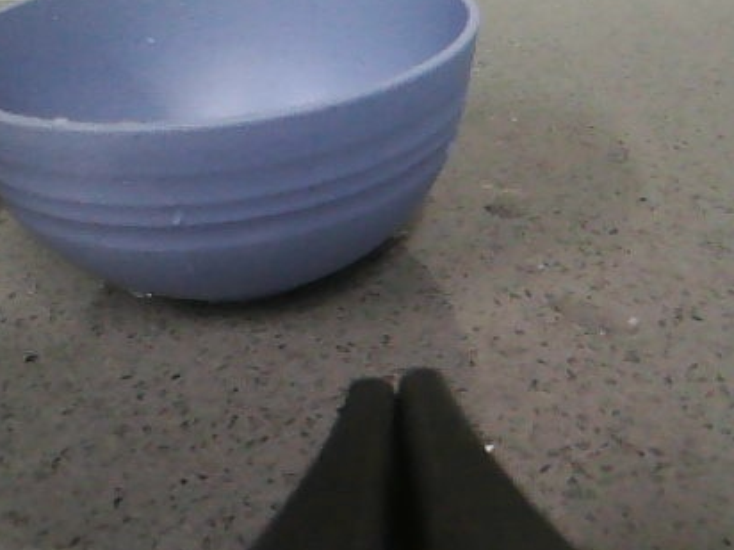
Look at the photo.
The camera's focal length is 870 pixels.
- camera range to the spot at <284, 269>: 8.7 in
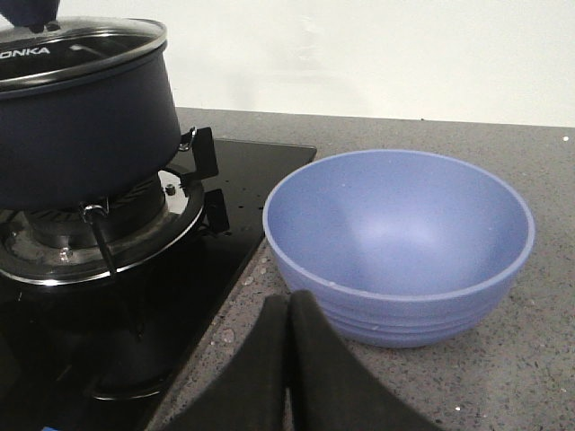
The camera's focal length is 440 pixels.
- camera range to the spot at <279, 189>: 11.2 in
